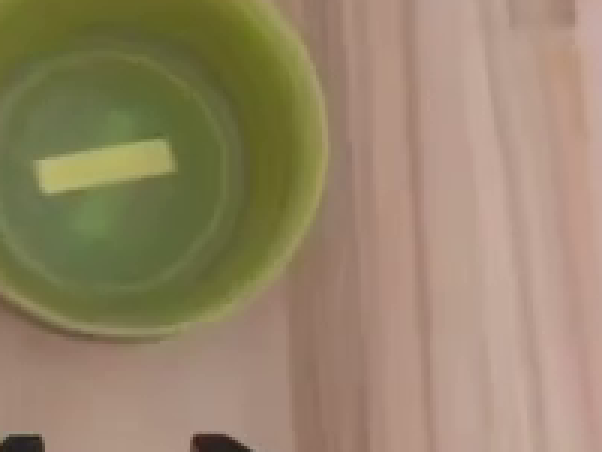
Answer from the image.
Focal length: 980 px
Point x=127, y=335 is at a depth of 30.8 cm.
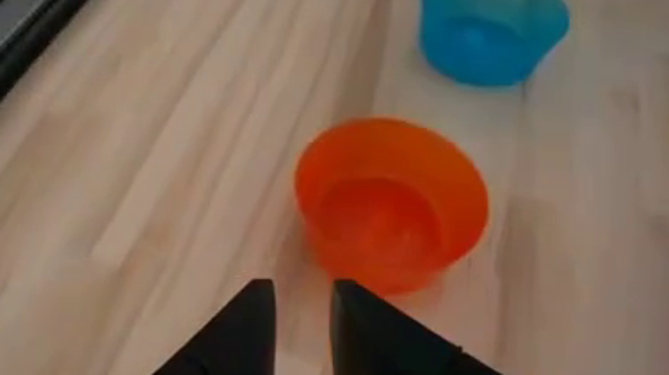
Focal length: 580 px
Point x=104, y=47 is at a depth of 49.4 cm.
